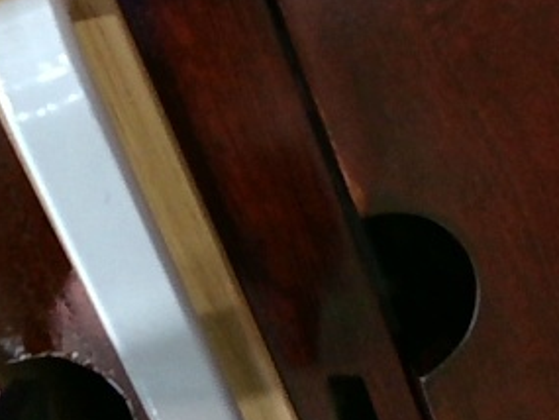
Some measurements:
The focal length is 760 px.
Q1. Okay, how far behind the point at (152, 377) does the point at (210, 183) sit?
A1. Approx. 2.3 centimeters.

Q2. Which object has the greater depth, the handle at (120, 256) or the point at (50, 407)?
A2. The point at (50, 407).

Q3. Estimate the distance between the camera and the point at (140, 69).
A3. Approx. 14.2 centimeters.

Q4. If I drew a straight line from the handle at (120, 256) to the point at (144, 85), how long would it be?
A4. Approx. 3.7 centimeters.

Q5. depth from camera for the point at (377, 315)
A5. Approx. 17.1 centimeters.

